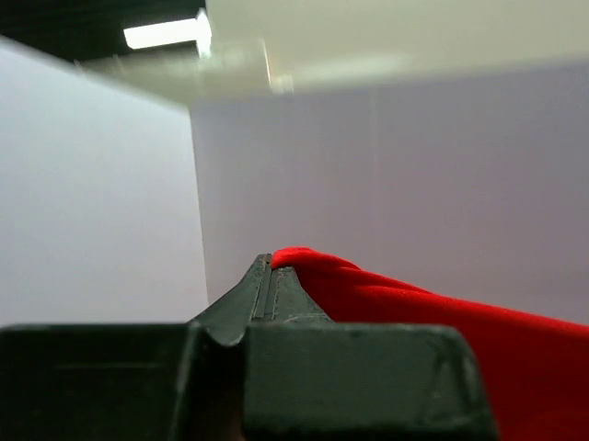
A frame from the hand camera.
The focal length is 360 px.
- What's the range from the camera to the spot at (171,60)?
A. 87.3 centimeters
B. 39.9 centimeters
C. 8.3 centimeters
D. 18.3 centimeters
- A
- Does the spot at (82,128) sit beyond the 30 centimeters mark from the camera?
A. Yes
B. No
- A
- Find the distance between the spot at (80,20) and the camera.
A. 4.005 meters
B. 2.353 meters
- B
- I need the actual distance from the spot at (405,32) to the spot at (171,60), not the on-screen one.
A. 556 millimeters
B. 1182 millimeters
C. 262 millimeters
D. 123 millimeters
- A
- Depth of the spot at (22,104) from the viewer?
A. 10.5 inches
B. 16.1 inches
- B
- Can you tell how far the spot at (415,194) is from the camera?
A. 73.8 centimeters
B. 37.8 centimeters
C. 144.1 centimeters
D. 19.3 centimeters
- A
